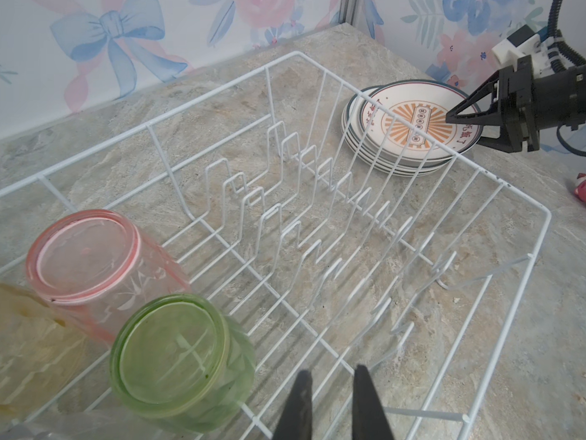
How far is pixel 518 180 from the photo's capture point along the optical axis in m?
0.41

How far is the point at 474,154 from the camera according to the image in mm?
441

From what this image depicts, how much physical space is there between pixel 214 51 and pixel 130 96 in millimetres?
171

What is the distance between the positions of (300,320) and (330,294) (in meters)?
0.05

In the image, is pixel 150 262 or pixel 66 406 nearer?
pixel 150 262

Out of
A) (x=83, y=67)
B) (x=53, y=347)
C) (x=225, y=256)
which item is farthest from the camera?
(x=83, y=67)

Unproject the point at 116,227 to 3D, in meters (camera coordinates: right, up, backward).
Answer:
(-0.121, -0.005, -0.213)

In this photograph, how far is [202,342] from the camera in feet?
0.57

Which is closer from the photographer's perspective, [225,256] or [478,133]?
[225,256]

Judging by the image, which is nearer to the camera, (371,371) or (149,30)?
(371,371)

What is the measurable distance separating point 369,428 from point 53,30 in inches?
20.92

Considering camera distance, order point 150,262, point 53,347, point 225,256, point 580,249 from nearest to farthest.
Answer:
point 150,262 → point 53,347 → point 225,256 → point 580,249

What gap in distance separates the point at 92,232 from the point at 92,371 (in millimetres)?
135

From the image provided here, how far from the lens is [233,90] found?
1.606 ft

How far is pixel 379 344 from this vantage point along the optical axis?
0.28 metres

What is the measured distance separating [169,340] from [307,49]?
57.3cm

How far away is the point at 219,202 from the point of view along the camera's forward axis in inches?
14.46

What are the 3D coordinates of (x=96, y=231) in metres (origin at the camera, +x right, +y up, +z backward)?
(-0.132, -0.008, -0.210)

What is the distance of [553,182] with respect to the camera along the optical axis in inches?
16.38

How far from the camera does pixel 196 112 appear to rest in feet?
1.49

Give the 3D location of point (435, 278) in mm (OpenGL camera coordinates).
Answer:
(171, -66, -312)

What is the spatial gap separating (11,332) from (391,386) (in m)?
0.30

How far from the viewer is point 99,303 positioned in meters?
0.19
